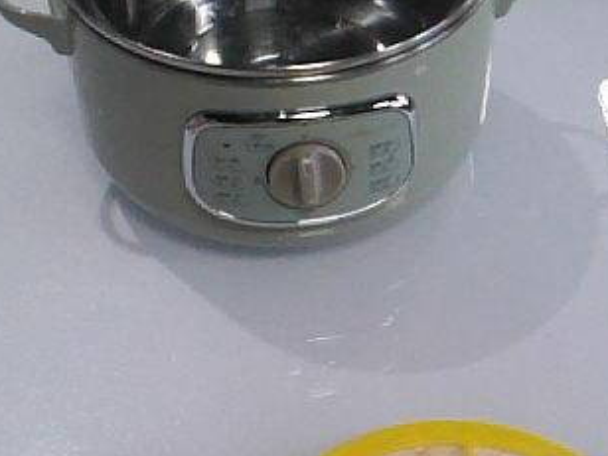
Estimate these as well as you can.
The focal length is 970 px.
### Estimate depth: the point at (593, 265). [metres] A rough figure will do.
Approx. 0.56 metres

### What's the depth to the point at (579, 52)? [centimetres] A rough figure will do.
Approx. 70 centimetres

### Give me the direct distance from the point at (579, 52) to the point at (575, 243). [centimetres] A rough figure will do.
Approx. 18 centimetres

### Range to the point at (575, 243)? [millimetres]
Approx. 576 millimetres

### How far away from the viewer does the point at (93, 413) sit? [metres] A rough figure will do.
Approx. 0.50 metres

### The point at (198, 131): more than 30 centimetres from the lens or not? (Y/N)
Y

